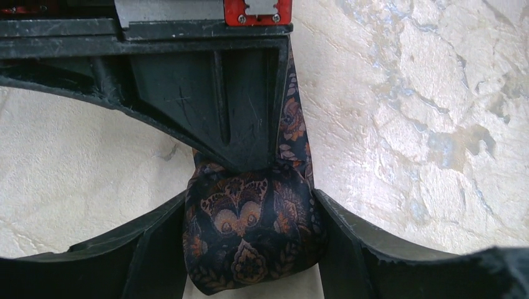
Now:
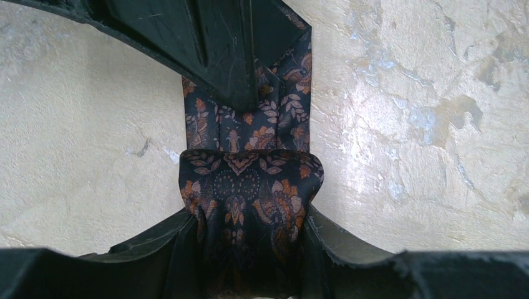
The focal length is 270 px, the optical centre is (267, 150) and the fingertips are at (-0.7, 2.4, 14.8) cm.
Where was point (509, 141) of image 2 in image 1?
[523, 170]
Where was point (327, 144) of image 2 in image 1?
[351, 161]
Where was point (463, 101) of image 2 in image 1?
[477, 130]
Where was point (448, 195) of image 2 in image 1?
[468, 219]
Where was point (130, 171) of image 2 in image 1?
[155, 174]
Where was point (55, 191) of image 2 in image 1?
[76, 189]
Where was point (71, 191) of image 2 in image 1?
[92, 190]
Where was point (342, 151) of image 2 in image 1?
[365, 168]
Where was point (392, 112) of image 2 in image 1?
[412, 135]
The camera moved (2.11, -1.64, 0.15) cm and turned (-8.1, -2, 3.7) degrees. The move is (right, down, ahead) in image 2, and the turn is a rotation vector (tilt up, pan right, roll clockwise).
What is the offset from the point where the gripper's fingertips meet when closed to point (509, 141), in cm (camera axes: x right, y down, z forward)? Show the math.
In image 1: (523, 170)
Lens distortion: small
Without the rotation = (523, 170) rotated by (8.1, 2, -3.7) degrees = (542, 114)
Shift in x = 542 - 509 = 33 px
Pixels from centre = 542 - 267 = 275 px
Depth = (focal length × move right - pixels from centre × move ahead) / shift = (270 × 2.11 - 275 × 0.15) / 33 = (569.7 - 41.25) / 33 = 528.45 / 33 = 16.0 cm
Right of the camera ≈ 14.5 cm
Down from the camera ≈ -0.5 cm
From the fingertips = (right, down, depth) - fingertips = (14.5, -0.5, 16.0) - (-0.7, 2.4, 14.8) = (15.2, -2.9, 1.2) cm
Would the fingertips close on that exact spot? no
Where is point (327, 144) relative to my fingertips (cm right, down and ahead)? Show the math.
In image 1: (351, 161)
Lens distortion: small
Without the rotation = (351, 161) rotated by (8.1, 2, -3.7) degrees = (361, 117)
Shift in x = 361 - 327 = 34 px
Pixels from centre = 361 - 267 = 94 px
Depth = (focal length × move right - pixels from centre × move ahead) / shift = (270 × 2.11 - 94 × 0.15) / 34 = (569.7 - 14.1) / 34 = 555.6 / 34 = 16.3 cm
Right of the camera = (x - centre x) × depth / focal length = (327 - 267) × 16.3 / 270 = 3.6 cm
Down from the camera = (y - centre y) × depth / focal length = (144 - 150) × 16.3 / 270 = -0.4 cm
From the fingertips = (right, down, depth) - fingertips = (3.6, -0.4, 16.3) - (-0.7, 2.4, 14.8) = (4.3, -2.8, 1.5) cm
Would the fingertips close on that exact spot? no
